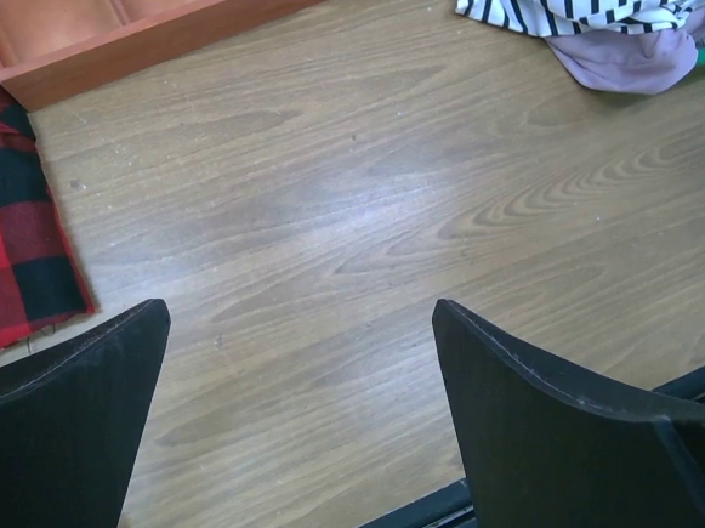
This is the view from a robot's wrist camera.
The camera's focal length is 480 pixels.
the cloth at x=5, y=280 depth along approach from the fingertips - 3.8in
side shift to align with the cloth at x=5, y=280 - left: 7.7in
